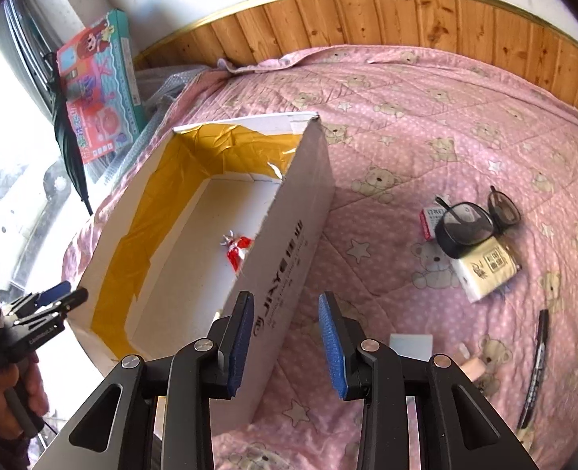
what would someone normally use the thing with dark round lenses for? they're sunglasses, worn to shield your eyes from bright light.
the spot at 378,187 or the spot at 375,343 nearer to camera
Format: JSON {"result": "spot at 375,343"}
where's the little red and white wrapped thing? inside the open cardboard box
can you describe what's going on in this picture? a black gripper is reaching over a pink patterned cloth with a few small items scattered on it. an open cardboard box with shiny yellow tape inside sits on the left, and a hand is holding another black gripper at the left edge. there's wood panelling along the back.
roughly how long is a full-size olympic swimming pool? about 50 metres
